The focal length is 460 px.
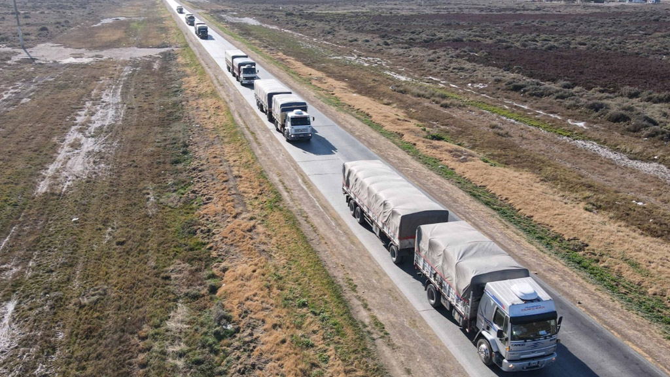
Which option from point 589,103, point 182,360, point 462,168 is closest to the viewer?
point 182,360

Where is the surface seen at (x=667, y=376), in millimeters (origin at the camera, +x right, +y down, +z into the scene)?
(11824, 6675, 16359)

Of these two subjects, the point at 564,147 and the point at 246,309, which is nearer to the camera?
the point at 246,309

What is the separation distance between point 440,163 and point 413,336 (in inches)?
788

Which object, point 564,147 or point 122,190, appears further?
point 564,147

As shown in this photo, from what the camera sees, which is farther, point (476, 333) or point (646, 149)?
point (646, 149)

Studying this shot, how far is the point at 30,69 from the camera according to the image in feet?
226

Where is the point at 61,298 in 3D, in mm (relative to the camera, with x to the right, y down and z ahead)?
(-12468, 5002, 20969)

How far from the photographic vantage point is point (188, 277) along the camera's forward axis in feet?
73.8

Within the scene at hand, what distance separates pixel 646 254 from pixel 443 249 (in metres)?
12.9

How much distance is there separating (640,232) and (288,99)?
90.5 feet

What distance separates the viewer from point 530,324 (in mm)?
15320

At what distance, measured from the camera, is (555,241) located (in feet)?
82.9

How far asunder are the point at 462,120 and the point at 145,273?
117ft

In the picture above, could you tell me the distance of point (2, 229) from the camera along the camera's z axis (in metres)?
26.3

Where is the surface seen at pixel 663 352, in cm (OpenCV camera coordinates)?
(1245, 622, 1744)

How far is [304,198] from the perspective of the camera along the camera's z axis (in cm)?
2911

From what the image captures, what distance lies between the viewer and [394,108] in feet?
169

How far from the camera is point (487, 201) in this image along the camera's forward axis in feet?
98.2

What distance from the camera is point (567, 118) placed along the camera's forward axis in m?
49.3

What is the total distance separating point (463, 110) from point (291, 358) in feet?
135

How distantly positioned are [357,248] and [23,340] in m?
15.0

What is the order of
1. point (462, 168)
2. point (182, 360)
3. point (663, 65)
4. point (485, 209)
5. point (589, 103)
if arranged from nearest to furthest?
point (182, 360)
point (485, 209)
point (462, 168)
point (589, 103)
point (663, 65)
